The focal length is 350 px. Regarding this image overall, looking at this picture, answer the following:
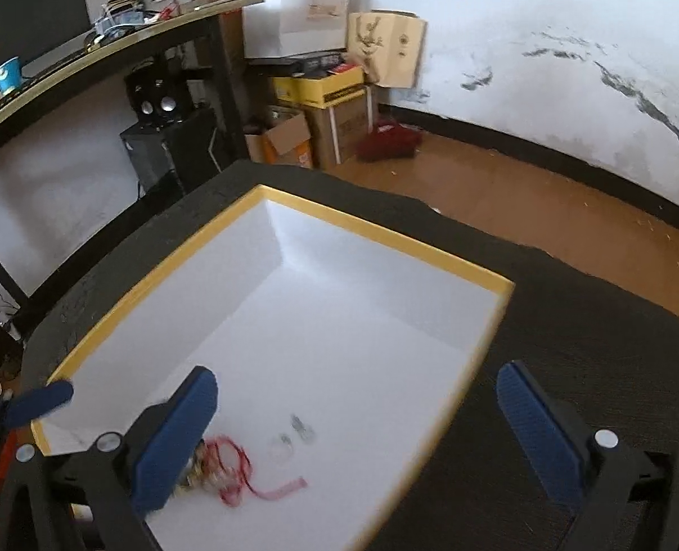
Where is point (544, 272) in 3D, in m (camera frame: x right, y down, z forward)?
(0.238, -0.003, 0.350)

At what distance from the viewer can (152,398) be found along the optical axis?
0.294 m

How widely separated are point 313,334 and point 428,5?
57.64 inches

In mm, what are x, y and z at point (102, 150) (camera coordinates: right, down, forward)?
(-896, -459, 1007)

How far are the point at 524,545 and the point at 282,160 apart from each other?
1220 millimetres

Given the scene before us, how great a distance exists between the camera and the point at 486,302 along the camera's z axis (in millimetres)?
229

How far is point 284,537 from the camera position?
20.5cm

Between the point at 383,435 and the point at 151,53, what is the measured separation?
0.864 m

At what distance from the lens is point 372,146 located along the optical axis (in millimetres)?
1379

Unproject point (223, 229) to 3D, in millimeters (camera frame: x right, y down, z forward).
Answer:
(-108, -43, 308)

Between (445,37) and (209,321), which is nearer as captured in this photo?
(209,321)

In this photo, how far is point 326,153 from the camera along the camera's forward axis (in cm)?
133.1

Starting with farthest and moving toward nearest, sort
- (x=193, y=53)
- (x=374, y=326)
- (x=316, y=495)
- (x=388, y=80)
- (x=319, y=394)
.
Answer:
(x=388, y=80) > (x=193, y=53) > (x=374, y=326) > (x=319, y=394) > (x=316, y=495)

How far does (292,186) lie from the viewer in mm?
522

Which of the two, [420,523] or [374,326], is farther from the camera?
[374,326]

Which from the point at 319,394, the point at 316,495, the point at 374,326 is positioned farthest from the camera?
the point at 374,326

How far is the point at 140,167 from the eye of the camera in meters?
1.077

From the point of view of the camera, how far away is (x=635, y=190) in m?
1.013

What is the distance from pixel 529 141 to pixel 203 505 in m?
1.577

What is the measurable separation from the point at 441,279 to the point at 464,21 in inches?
54.37

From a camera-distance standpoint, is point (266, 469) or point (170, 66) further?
point (170, 66)

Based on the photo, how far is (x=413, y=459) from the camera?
9.34 inches

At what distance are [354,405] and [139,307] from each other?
0.202 metres
